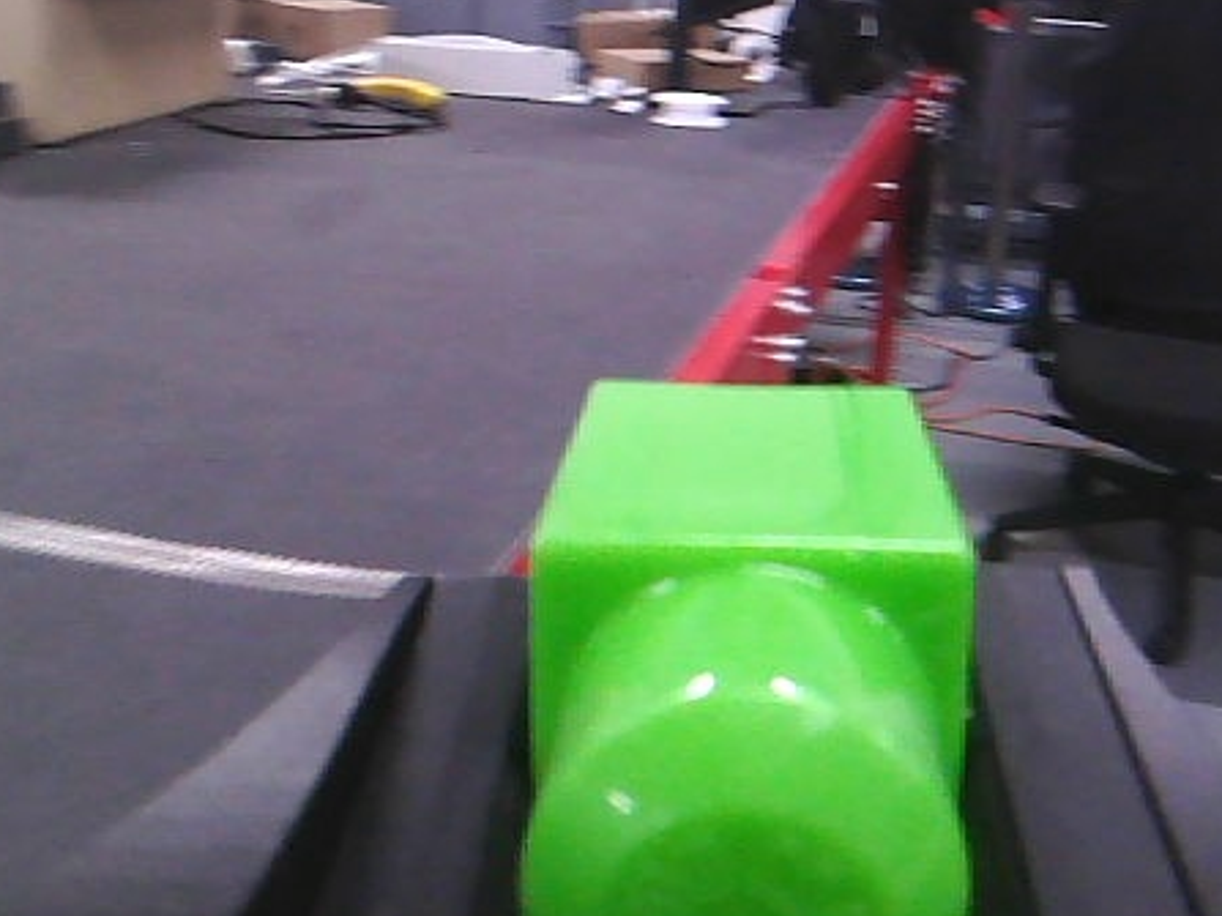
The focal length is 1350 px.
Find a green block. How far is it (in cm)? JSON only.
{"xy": [755, 706], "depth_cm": 8.1}
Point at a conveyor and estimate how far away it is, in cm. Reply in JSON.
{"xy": [288, 310], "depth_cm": 112.8}
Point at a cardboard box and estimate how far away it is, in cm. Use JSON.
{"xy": [42, 12], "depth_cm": 165.8}
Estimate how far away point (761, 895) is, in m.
0.079
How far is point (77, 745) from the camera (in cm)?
54.2
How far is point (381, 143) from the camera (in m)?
1.897
